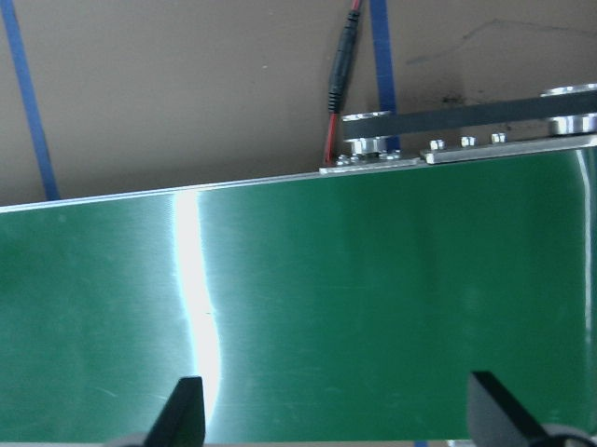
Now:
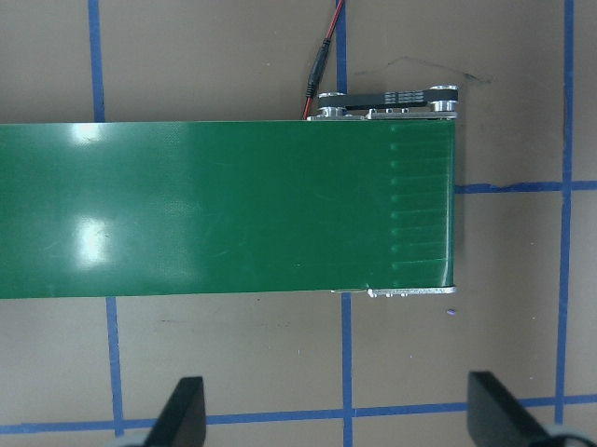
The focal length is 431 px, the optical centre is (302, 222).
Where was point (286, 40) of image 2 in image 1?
[289, 23]
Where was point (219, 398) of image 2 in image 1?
out of view
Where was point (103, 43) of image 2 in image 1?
[30, 69]
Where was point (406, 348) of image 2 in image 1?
out of view
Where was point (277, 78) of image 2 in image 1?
[281, 88]
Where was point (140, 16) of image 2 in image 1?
[70, 21]
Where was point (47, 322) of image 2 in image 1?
hidden
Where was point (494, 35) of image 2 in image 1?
out of view
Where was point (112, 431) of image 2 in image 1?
out of view
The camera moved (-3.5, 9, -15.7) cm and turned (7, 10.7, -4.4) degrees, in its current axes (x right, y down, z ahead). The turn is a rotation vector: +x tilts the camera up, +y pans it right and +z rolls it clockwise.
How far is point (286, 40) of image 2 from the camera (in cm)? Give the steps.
Match in image 1: (289, 23)
Lens distortion: small
Corrected for the turn = (289, 23) rotated by (-7, -10.7, 4.4) degrees = (223, 77)
Shift in x = 223 - 286 = -63 px
Pixels from centre = 223 - 302 = -79 px
Depth = (focal length * move right - pixels from centre * move ahead) / shift = (431 * (-3.5) - (-79) * (-15.7)) / (-63) = (-1508.5 - 1240.3) / (-63) = -2748.8 / (-63) = 43.6 cm
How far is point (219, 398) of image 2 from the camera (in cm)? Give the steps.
Match in image 1: out of view, so can't triangulate
Depth by eye: about 46.2 cm
